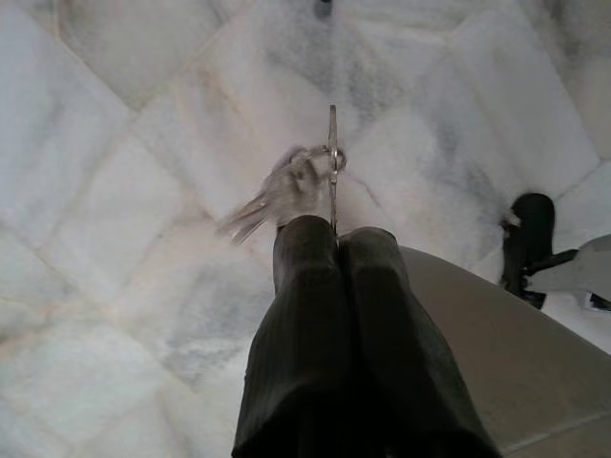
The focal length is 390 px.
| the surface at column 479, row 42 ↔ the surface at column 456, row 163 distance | 180 millimetres |
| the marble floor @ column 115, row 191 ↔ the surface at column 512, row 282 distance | 651 millimetres |
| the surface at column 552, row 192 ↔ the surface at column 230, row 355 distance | 585 millimetres |
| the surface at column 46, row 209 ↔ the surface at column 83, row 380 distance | 316 millimetres |
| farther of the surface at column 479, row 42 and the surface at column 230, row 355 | The surface at column 230, row 355 |
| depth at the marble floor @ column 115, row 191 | 648 millimetres |
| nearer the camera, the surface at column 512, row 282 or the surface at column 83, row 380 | The surface at column 512, row 282 |
